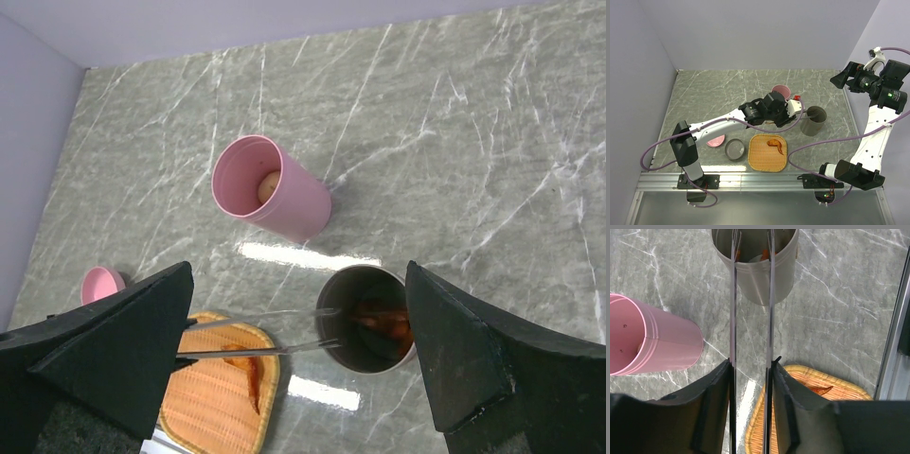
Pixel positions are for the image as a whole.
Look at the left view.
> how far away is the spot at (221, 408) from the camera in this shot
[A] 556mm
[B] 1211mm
A
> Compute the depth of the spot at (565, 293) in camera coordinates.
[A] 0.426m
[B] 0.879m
A
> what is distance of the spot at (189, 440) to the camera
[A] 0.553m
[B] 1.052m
A
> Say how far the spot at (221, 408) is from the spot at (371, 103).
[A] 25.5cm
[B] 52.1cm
B
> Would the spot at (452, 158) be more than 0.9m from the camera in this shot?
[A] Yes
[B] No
B
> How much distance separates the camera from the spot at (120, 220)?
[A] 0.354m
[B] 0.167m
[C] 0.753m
C
